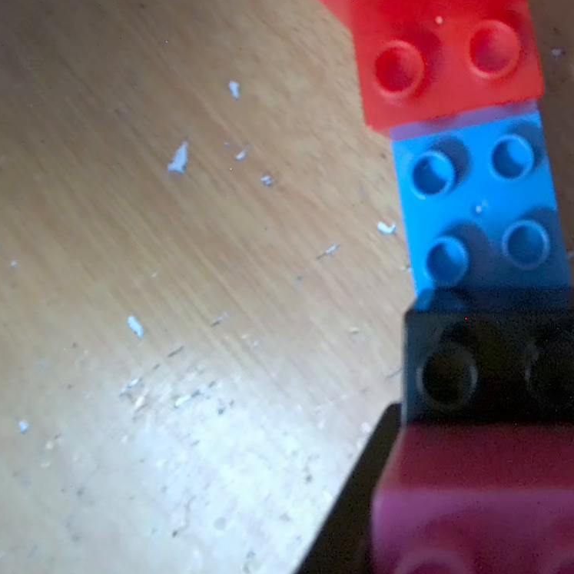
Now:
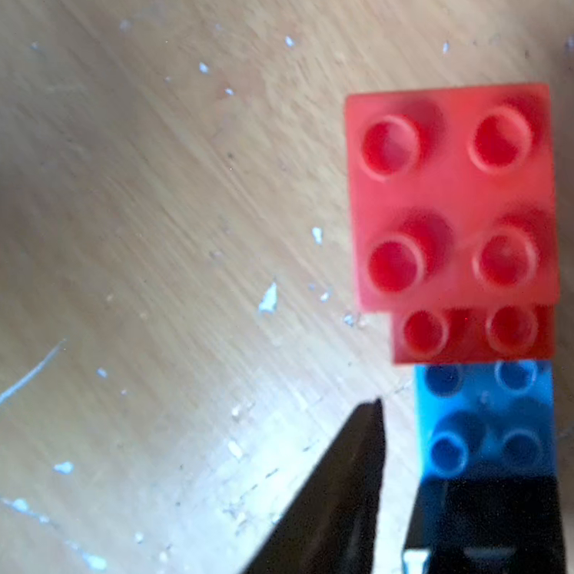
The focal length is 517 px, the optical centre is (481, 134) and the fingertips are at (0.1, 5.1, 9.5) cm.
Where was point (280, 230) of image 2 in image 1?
[193, 84]
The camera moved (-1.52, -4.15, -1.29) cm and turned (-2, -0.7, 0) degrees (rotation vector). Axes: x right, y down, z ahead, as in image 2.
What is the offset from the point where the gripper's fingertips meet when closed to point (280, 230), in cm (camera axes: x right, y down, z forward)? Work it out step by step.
Match in image 1: (193, 84)
Lens distortion: small
Without the rotation = (193, 84) rotated by (2, 0.7, 0) degrees = (200, 66)
Parallax in y = 66 - 230 = -164 px
Pixels from centre = 66 - 134 = -68 px
Depth = (focal length × move down - pixels from centre × move ahead) / parallax = (517 × (-4.15) - (-68) × (-1.29)) / (-164) = (-2145.55 - 87.72) / (-164) = -2233.27 / (-164) = 13.6 cm
Right of the camera ≈ -5.4 cm
Down from the camera ≈ 2.4 cm
Offset = (right, down, depth) - fingertips = (-5.4, 2.4, 13.6) - (0.1, 5.1, 9.5) = (-5.5, -2.7, 4.1) cm
Between the fingers? no
